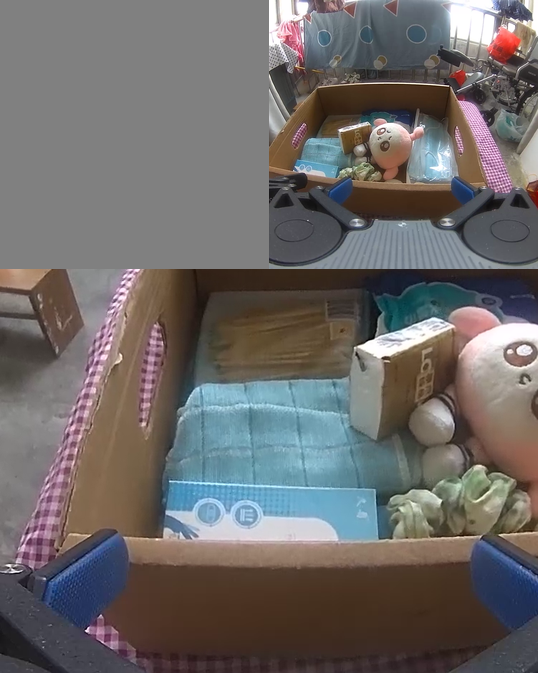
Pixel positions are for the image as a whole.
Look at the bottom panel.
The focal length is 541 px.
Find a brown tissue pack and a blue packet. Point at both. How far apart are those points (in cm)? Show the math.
Brown tissue pack: pixel (399, 384), depth ≈ 28.1 cm
Blue packet: pixel (270, 513), depth ≈ 25.9 cm
Gap in the image plane ≈ 9.2 cm
Depth gap = 28.1 − 25.9 = 2.2 cm
Distance = √(gap in the image plane² + depth gap²) = √(9.2² + 2.2²) = 9.5 cm
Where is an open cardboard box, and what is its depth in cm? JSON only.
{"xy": [299, 585], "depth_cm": 17.2}
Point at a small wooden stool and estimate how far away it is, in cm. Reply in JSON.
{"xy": [9, 269], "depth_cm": 96.6}
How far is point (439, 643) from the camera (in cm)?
22.5
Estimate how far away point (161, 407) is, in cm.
30.4
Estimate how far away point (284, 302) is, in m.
0.390
